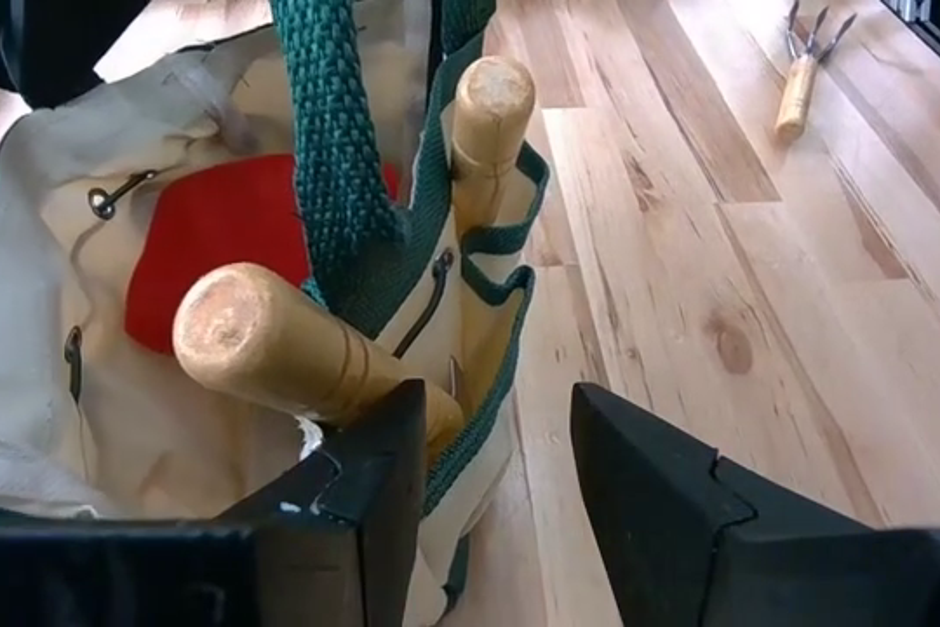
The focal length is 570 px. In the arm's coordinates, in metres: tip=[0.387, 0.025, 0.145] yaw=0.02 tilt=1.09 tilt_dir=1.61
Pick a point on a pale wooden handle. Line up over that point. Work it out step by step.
Pale wooden handle: at (805, 68)
Going straight down, the gripper lands at: (498, 611)
Gap right in the image ≈ 0.238 m
Gap up in the image ≈ 0.344 m
Image right, in the arm's axes = (cos(yaw), sin(yaw)) = (cos(0.02), sin(0.02)) = (1.000, 0.020)
Image up, in the arm's axes = (-sin(yaw), cos(yaw)) = (-0.020, 1.000)
Move = gap right × image right + gap up × image up = 0.238 × (1.000, 0.020) + 0.344 × (-0.020, 1.000) = (0.231, 0.349) m
Target = tip + move = (0.387, 0.025) + (0.231, 0.349) = (0.618, 0.374) m
Distance to move = √(0.231² + 0.349²) = 0.419 m
Lined up before the move (within 0.02 m)? 0.419 ≥ 0.02, so no
